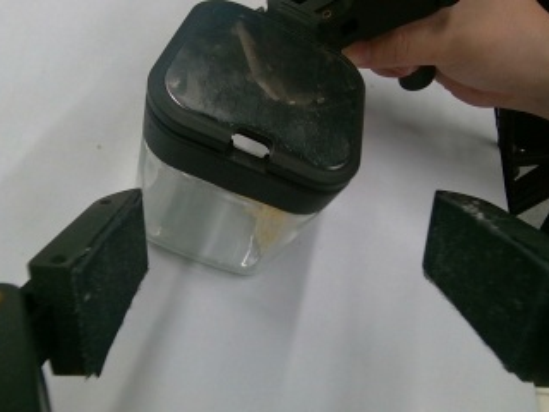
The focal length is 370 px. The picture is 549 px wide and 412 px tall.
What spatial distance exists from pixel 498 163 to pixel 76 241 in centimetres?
33.8

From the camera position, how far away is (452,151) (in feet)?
1.00

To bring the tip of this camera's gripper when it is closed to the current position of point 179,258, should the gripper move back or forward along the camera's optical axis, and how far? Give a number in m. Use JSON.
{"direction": "forward", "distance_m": 0.066}

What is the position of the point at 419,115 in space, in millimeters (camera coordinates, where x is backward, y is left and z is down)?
(-315, -119, -74)

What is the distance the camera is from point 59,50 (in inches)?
8.38

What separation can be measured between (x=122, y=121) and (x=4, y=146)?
0.196ft

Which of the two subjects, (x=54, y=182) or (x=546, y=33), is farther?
(x=546, y=33)

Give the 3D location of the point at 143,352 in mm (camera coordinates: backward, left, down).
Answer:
(-151, 55, 61)

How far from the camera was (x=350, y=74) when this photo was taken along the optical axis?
14.6cm

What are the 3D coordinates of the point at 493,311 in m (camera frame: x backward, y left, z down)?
(-0.083, -0.047, 0.023)

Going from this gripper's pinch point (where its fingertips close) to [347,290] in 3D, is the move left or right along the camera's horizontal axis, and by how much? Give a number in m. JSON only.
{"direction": "right", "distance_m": 0.037}

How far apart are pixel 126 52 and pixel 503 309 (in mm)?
240

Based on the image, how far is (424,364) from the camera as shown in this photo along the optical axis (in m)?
0.20

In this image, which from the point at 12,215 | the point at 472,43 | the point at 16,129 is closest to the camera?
the point at 12,215

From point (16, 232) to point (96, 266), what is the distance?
0.11 metres

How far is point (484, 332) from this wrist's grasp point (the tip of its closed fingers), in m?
0.06

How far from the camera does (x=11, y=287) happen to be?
64mm

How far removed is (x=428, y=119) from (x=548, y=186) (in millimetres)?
1215

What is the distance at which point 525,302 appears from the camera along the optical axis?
74 millimetres

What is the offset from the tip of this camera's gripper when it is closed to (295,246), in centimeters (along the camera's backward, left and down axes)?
(-9.4, -0.9, 2.0)

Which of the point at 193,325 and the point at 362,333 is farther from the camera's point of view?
the point at 362,333

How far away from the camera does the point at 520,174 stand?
1334mm

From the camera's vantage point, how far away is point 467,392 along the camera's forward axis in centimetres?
20.2

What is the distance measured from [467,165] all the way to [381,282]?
0.15 metres

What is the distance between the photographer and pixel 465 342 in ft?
0.71

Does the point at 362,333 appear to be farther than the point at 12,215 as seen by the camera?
Yes

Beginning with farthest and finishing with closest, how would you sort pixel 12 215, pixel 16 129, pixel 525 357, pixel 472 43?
pixel 472 43
pixel 16 129
pixel 12 215
pixel 525 357
